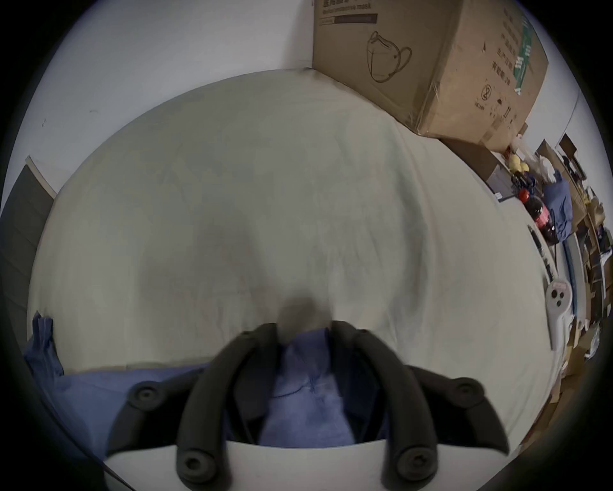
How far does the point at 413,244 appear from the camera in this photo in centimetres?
13.4

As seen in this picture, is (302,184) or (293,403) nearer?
(293,403)

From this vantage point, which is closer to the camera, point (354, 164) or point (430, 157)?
point (354, 164)

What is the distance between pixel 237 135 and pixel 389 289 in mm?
246

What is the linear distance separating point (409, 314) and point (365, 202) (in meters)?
0.099

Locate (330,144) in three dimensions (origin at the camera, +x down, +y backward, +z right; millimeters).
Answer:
(-120, -192, 28)

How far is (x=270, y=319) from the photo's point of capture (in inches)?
4.22

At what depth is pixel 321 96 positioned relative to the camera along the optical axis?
10.96 inches

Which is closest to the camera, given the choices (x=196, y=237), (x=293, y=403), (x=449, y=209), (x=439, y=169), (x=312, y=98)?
(x=293, y=403)

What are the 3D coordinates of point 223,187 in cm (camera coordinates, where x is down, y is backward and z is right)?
(-5.6, -15.6, -8.0)

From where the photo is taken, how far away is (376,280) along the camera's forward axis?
0.120 meters

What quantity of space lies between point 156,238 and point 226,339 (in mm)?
113

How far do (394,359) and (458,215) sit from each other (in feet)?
0.593

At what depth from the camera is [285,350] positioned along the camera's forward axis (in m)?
0.102

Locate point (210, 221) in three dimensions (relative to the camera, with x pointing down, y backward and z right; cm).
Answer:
(-2.1, -13.9, -8.1)

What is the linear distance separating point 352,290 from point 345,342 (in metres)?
0.040

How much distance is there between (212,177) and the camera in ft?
0.533

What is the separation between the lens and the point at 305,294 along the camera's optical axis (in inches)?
4.54

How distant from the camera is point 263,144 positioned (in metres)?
0.188

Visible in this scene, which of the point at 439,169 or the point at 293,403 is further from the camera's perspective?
the point at 439,169

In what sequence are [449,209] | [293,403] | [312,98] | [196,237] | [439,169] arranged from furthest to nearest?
[312,98]
[439,169]
[449,209]
[196,237]
[293,403]

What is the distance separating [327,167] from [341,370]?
0.565 feet

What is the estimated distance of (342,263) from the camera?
125 mm
